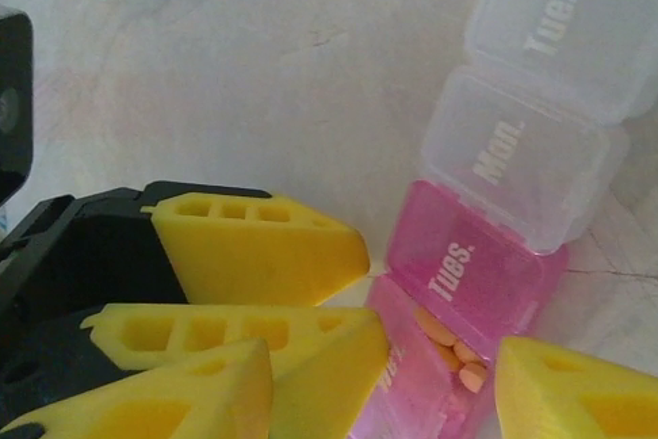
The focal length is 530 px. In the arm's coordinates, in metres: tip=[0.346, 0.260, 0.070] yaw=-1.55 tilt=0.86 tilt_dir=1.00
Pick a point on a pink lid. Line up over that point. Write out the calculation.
Pink lid: pixel (463, 266)
Where the gripper would land: (487, 320)
Gap right in the image: about -0.007 m
Gap up in the image: about 0.011 m
Image right, in the arm's axes = (cos(yaw), sin(yaw)) = (cos(-1.55), sin(-1.55)) = (0.021, -1.000)
Image up, in the arm's axes = (-sin(yaw), cos(yaw)) = (1.000, 0.021)
Move = gap right * image right + gap up * image up = -0.007 * (0.021, -1.000) + 0.011 * (1.000, 0.021) = (0.011, 0.007) m
Target = tip + move = (0.346, 0.260) + (0.011, 0.007) = (0.357, 0.267) m
Length of the move = sqrt(0.011^2 + 0.007^2) = 0.013 m
Lined up before the move (within 0.02 m)? 0.013 < 0.02, so yes
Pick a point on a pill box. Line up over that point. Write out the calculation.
Pill box: pixel (589, 25)
Where the gripper would land: (487, 320)
Gap right in the image: about 0.022 m
Gap up in the image: about 0.062 m
Image right, in the arm's axes = (cos(yaw), sin(yaw)) = (cos(-1.55), sin(-1.55)) = (0.021, -1.000)
Image up, in the arm's axes = (-sin(yaw), cos(yaw)) = (1.000, 0.021)
Move = gap right * image right + gap up * image up = 0.022 * (0.021, -1.000) + 0.062 * (1.000, 0.021) = (0.062, -0.021) m
Target = tip + move = (0.346, 0.260) + (0.062, -0.021) = (0.408, 0.239) m
Length of the move = sqrt(0.062^2 + (-0.021)^2) = 0.065 m
Lined up before the move (within 0.02 m)? 0.065 >= 0.02, so no
